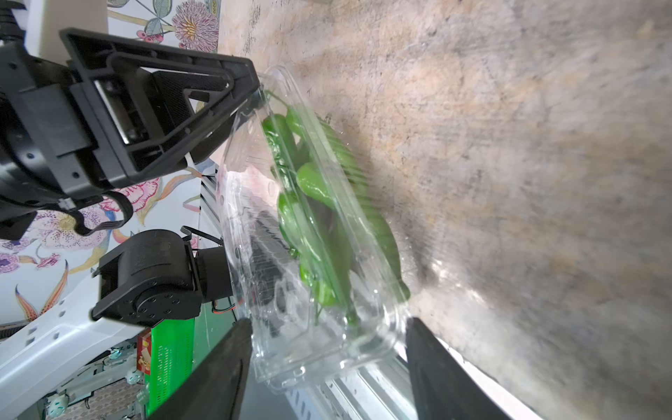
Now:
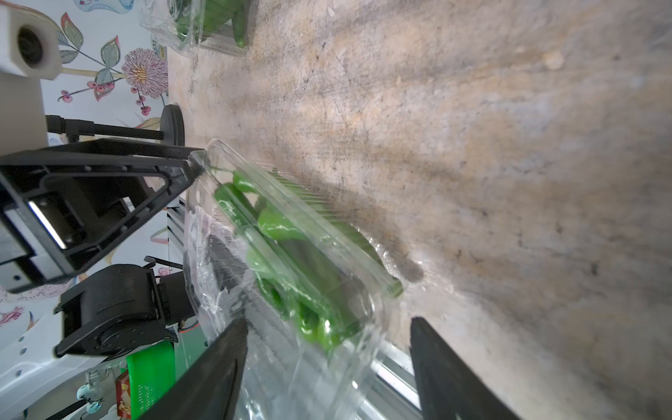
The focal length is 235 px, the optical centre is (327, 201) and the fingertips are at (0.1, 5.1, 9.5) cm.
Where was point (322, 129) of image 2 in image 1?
[451, 101]
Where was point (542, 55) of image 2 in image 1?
out of view
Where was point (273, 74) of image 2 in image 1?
[374, 26]
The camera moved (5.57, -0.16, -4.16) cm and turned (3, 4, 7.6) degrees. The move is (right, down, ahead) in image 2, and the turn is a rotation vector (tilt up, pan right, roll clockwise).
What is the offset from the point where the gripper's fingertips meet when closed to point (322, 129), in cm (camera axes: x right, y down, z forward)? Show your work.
Same point in image 1: (451, 101)
Lens distortion: small
With the camera's turn undone = (451, 101) rotated by (-3, -4, -7.6) degrees = (416, 105)
Parallax in x = 416 − 322 = 94 px
Pixels from centre = 416 − 327 = 89 px
Depth = (focal length × move right − pixels from centre × move ahead) ÷ parallax = (235 × 5.57 − 89 × (-4.16)) ÷ 94 = (1308.95 − (-370.24)) ÷ 94 = 1679.19 ÷ 94 = 17.9 cm
Right of the camera ≈ -0.4 cm
Down from the camera ≈ -5.1 cm
From the fingertips = (right, down, depth) − fingertips = (-0.4, -5.1, 17.9) − (0.1, 5.1, 9.5) = (-0.5, -10.2, 8.4) cm
If I closed now, would that point be between the fingertips? no
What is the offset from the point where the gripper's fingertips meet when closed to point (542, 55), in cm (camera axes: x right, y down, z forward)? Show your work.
Same point in image 1: out of view, so can't triangulate
Depth by eye ≈ 9.1 cm
Right of the camera ≈ 8.3 cm
Down from the camera ≈ -5.3 cm
From the fingertips = (right, down, depth) − fingertips = (8.3, -5.3, 9.1) − (0.1, 5.1, 9.5) = (8.2, -10.4, -0.4) cm
If I closed now, would that point be between the fingertips? no
